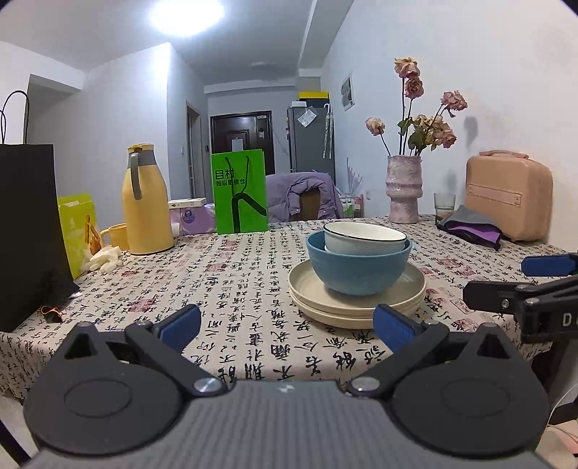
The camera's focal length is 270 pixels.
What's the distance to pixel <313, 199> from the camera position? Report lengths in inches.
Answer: 62.2
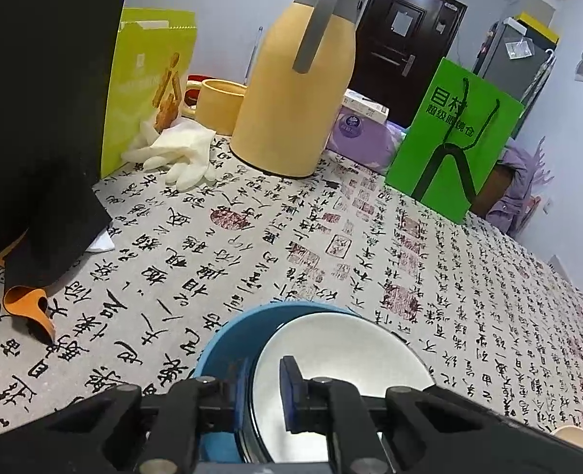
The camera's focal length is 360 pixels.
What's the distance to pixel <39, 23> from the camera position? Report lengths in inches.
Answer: 7.4
